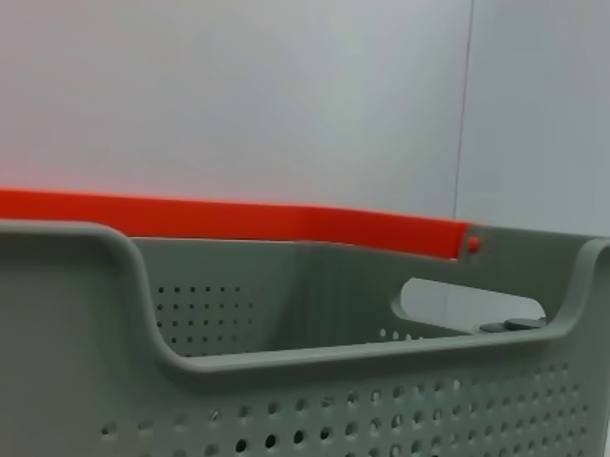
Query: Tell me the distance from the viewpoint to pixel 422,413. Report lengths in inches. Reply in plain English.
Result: Relative to the camera, pixel 422,413 sits at a depth of 11.7 inches.
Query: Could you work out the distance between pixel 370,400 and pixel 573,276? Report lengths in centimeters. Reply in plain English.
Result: distance from pixel 370,400 to pixel 573,276 is roughly 11.8 centimeters
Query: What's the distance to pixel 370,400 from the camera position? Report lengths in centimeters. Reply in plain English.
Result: From the lens, pixel 370,400 is about 28.2 centimeters away.
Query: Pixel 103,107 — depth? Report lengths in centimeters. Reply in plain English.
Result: Pixel 103,107 sits 50.4 centimeters from the camera.
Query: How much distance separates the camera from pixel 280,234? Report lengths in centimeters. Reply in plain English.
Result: Pixel 280,234 appears at a camera distance of 56.8 centimeters.
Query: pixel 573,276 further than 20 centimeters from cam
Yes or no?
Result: yes
